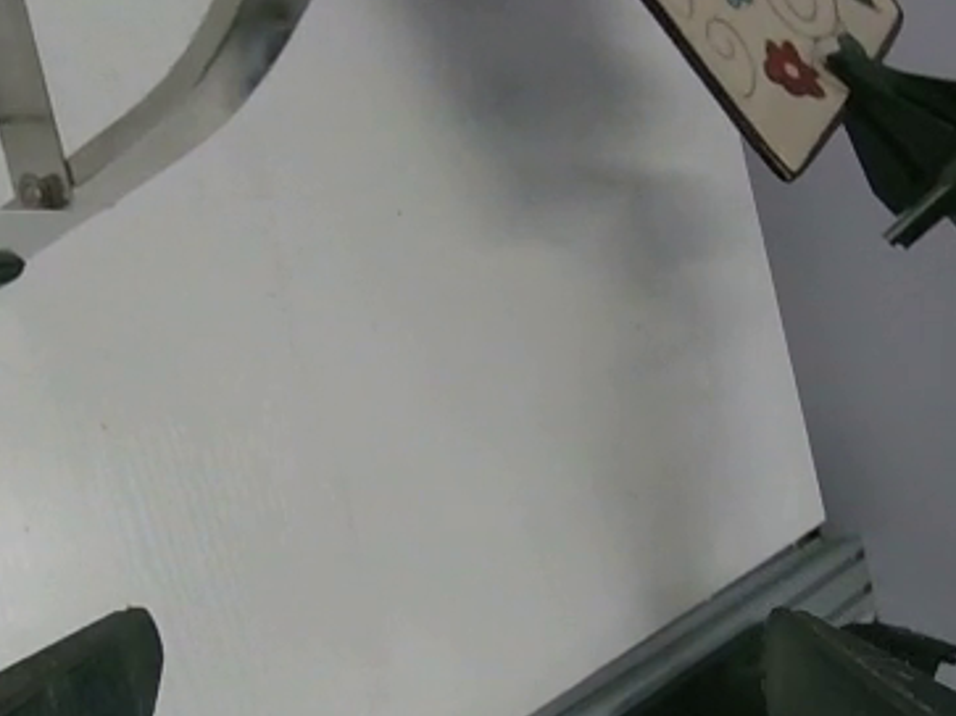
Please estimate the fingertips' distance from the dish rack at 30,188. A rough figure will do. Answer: About 22 centimetres from the dish rack at 30,188.
